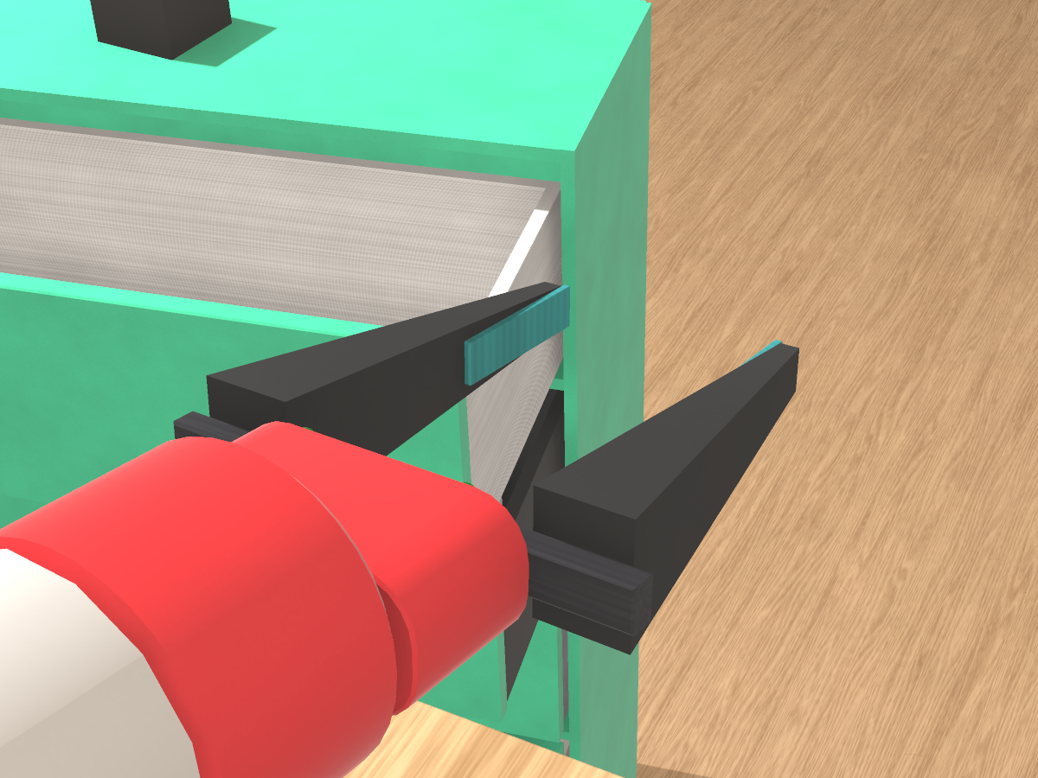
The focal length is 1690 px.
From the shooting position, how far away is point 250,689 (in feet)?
0.730

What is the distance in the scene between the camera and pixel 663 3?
2.808m

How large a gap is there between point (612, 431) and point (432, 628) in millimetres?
846

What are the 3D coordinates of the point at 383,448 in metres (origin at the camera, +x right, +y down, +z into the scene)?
(-0.026, 0.011, 0.327)

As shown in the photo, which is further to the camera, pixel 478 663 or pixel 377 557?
pixel 478 663

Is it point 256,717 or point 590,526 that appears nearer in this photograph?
point 256,717

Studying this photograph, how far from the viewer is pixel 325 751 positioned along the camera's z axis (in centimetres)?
23.7

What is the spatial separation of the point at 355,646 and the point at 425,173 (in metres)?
0.710

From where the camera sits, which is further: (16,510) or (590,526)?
(16,510)

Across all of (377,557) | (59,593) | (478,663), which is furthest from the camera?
(478,663)

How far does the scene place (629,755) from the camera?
137.6 cm

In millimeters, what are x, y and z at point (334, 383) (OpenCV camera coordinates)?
(-34, -1, 309)

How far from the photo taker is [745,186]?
2.319 m

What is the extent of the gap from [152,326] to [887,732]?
956mm

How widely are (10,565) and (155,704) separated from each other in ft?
0.089

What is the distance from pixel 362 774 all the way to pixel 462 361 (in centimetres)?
36.4

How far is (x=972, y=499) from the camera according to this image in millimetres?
1781

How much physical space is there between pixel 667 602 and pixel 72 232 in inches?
32.54

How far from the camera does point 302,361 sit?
12.49 inches

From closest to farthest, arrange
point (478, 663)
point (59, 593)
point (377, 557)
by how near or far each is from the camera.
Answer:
point (59, 593)
point (377, 557)
point (478, 663)

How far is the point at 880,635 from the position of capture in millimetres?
1625

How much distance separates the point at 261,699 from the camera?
22.4cm

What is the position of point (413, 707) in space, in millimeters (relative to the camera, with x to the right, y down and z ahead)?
(-43, 131, 694)
